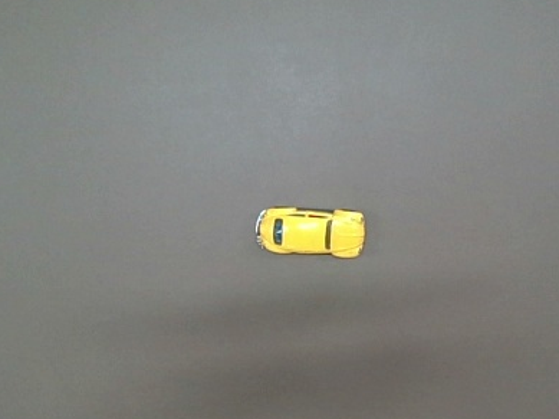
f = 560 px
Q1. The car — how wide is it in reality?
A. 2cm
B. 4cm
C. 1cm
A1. B. 4cm

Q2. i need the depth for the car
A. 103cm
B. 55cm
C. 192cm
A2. B. 55cm

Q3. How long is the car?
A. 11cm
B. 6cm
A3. A. 11cm

